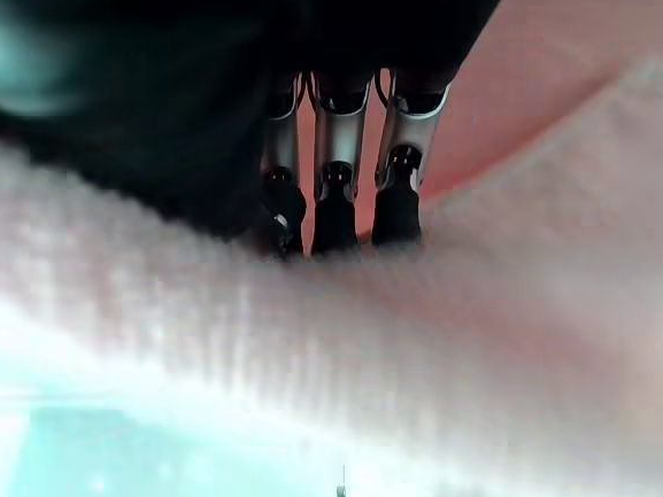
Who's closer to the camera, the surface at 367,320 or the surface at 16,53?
surface at 16,53
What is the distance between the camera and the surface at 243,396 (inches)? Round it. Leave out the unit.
5
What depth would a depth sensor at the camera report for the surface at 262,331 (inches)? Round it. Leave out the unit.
5
